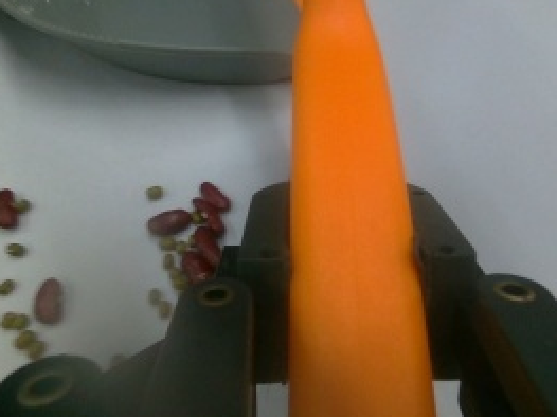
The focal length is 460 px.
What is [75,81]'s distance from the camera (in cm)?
20.6

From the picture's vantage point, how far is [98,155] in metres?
0.182

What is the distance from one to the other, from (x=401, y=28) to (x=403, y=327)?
0.190 meters

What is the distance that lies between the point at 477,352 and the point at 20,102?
0.204m

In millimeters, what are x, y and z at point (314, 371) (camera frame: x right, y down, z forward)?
(6, 25, 70)

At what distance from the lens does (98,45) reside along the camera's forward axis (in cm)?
17.9

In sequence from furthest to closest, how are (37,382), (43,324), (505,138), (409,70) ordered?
1. (409,70)
2. (505,138)
3. (43,324)
4. (37,382)

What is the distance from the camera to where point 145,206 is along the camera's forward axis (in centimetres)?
16.9

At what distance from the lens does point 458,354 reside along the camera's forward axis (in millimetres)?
75

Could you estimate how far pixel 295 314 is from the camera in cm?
7.7

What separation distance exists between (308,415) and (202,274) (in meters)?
0.090

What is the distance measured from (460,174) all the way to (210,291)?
13.1 cm

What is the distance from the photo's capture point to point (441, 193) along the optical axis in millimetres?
168

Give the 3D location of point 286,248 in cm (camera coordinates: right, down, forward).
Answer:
(0.2, 0.7, 8.3)

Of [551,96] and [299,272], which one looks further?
[551,96]

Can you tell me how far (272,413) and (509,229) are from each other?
10.2 cm

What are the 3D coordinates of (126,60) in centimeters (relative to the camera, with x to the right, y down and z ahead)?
(-6.3, -6.2, 19.2)

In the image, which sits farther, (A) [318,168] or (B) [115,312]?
(B) [115,312]

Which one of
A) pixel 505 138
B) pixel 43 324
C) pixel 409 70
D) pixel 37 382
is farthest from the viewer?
pixel 409 70

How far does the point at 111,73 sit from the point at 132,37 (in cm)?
2.5

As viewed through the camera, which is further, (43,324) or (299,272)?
(43,324)

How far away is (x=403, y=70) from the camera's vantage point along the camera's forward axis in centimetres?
20.6

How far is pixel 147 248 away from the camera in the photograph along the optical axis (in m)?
0.159
